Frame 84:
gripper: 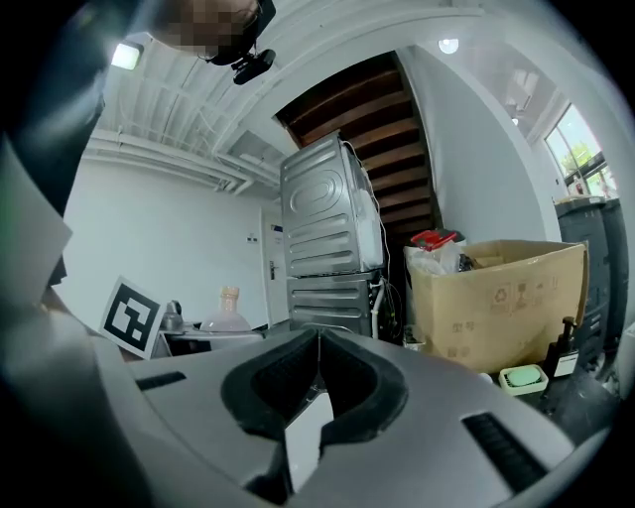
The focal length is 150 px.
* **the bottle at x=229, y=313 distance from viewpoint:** 0.2 meters
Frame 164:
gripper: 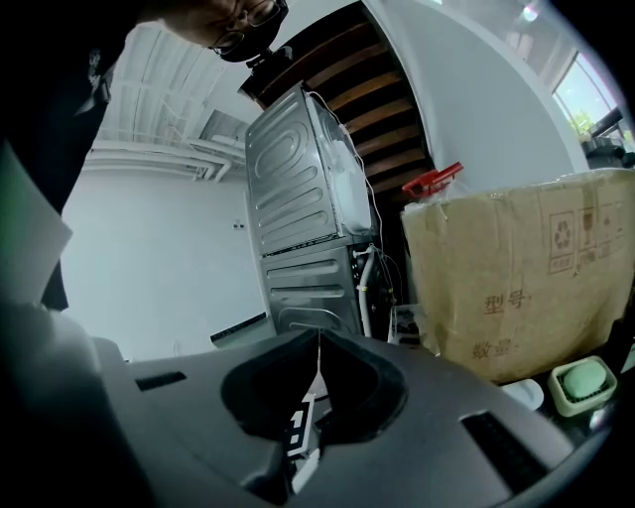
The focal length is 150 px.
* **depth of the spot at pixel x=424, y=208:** 0.2 meters
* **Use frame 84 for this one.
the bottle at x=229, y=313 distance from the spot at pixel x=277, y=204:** 3.0 meters
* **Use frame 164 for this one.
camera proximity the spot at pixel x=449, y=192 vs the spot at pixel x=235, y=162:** the spot at pixel x=449, y=192
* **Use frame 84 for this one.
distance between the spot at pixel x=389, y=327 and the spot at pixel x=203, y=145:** 2.7 meters
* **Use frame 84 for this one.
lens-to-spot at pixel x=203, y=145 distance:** 1.4 meters
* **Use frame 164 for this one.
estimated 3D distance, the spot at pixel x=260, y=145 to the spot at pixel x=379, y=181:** 1.6 meters
